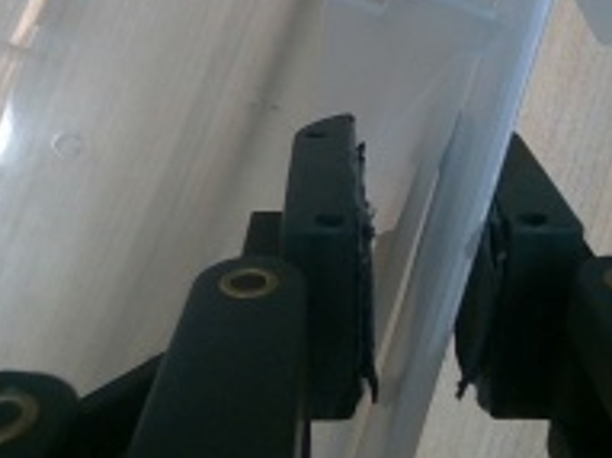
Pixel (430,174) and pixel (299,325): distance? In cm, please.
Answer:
2.8
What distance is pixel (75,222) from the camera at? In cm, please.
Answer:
17.0
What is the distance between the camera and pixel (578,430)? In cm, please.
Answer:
6.5
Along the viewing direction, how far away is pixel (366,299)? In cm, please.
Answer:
6.8
